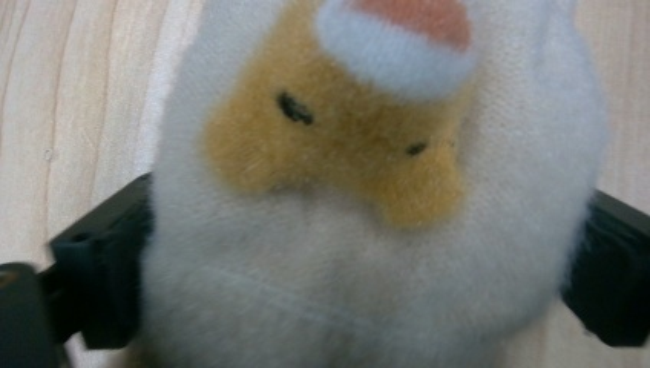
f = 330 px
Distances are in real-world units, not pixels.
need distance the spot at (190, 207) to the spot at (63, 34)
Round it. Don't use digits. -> Eight centimetres
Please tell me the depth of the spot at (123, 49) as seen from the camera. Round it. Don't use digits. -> Ten centimetres
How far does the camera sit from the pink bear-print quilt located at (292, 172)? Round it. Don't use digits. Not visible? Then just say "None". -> None
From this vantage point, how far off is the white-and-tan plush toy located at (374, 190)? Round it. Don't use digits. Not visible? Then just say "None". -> Seven centimetres
